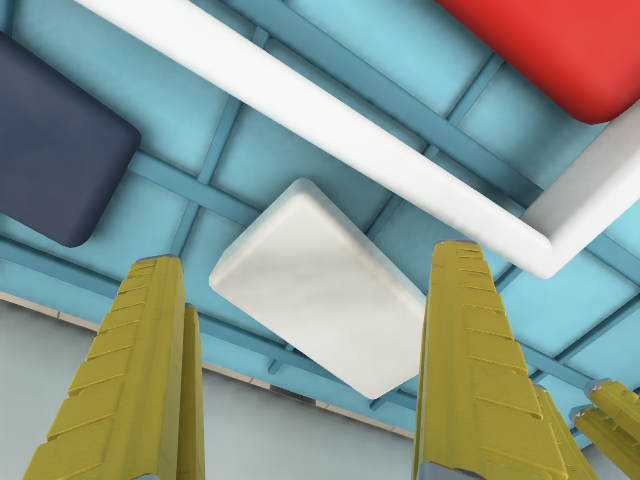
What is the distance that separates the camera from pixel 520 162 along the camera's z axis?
7.31 inches

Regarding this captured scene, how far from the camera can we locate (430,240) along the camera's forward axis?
0.211 metres

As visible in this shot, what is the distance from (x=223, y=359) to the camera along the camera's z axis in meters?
0.263

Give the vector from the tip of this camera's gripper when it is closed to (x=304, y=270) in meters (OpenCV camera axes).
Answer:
(-0.004, -0.004, 0.022)

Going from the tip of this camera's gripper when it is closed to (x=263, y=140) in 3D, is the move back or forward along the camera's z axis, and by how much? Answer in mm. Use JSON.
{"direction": "forward", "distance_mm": 31}

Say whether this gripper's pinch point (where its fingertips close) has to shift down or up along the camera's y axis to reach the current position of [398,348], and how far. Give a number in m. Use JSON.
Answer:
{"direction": "down", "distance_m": 0.056}

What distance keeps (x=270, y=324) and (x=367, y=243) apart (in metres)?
0.085

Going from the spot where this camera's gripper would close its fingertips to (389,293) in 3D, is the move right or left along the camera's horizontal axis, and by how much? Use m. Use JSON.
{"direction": "right", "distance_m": 0.050}

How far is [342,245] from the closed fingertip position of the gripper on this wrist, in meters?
0.031

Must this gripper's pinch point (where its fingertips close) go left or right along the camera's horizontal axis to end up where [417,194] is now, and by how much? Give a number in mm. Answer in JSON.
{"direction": "right", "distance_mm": 54}

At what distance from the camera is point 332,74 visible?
6.07 inches

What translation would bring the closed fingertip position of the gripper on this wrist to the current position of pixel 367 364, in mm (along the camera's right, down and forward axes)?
(41, 71, 60)

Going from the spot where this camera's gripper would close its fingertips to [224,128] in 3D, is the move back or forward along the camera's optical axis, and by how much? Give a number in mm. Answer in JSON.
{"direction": "forward", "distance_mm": 21}

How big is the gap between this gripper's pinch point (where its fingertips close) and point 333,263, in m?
0.026

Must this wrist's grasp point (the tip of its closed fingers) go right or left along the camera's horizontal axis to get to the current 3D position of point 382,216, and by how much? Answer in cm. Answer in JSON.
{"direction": "right", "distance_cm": 5.0}

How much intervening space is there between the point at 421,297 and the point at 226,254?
0.470 ft

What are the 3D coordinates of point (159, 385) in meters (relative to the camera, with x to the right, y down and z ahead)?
(-0.041, 0.037, 0.069)

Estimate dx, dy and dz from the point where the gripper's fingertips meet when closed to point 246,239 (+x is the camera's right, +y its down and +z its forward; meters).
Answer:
(-0.038, -0.022, 0.019)

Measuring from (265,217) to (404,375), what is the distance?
160mm

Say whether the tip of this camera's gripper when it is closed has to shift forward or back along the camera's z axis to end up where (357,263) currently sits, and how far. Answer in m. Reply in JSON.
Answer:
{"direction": "forward", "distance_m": 0.021}
